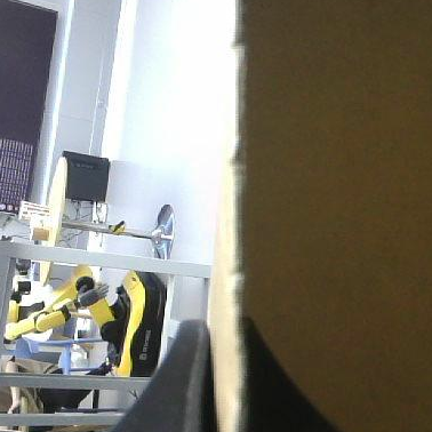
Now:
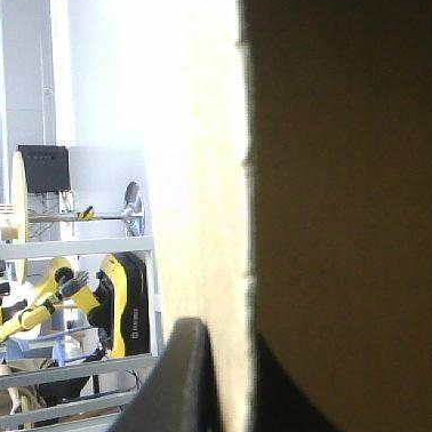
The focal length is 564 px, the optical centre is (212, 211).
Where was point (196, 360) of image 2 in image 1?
on the gripper
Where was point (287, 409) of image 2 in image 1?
on the gripper
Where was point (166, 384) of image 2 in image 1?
on the gripper
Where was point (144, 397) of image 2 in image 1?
on the gripper
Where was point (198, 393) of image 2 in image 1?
on the gripper
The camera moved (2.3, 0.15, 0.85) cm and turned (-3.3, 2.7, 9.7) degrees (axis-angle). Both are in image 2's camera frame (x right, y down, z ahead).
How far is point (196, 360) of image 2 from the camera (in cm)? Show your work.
Same point in image 1: it moves with the camera, so can't triangulate
Depth by eye: about 9.6 cm
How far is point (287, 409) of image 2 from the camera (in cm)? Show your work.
Same point in image 1: it moves with the camera, so can't triangulate
Depth by eye: about 8.1 cm
